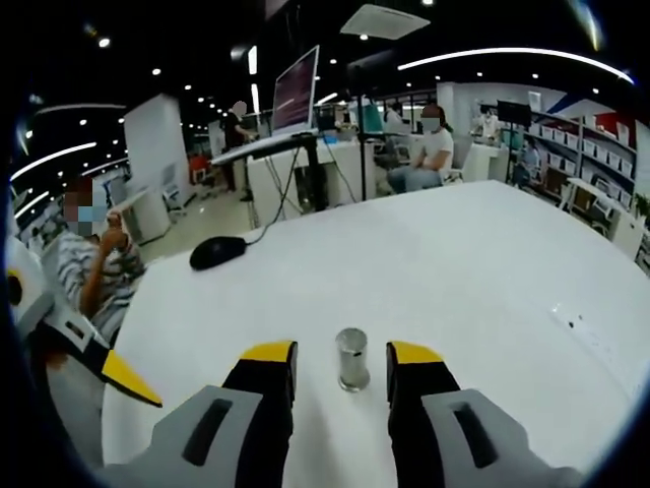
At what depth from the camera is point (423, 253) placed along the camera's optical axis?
0.304 meters

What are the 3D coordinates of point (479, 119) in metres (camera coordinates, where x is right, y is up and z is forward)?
(2.953, 2.635, 3.058)

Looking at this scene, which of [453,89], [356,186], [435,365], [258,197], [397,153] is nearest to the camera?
[435,365]

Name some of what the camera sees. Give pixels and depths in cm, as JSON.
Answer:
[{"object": "black computer mouse", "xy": [215, 250], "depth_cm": 32.2}, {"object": "bare pin", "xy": [353, 357], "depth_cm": 12.0}]

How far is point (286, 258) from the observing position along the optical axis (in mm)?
325

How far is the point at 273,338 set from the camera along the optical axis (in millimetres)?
200

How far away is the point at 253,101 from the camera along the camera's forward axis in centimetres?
403.3

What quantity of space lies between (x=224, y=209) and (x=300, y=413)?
3413 mm

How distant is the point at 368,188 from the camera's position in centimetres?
204.5

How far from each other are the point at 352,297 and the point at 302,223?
236 mm

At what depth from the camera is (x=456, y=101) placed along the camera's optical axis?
386.2 centimetres

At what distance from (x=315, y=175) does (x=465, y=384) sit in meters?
0.715

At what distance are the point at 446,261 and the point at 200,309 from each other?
1.138 ft

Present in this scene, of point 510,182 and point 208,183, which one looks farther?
point 208,183

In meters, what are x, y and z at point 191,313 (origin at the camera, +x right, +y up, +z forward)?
(-0.191, -0.086, 0.230)

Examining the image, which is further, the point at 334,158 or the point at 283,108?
the point at 334,158

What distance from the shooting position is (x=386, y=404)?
133 mm

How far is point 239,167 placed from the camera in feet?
10.144
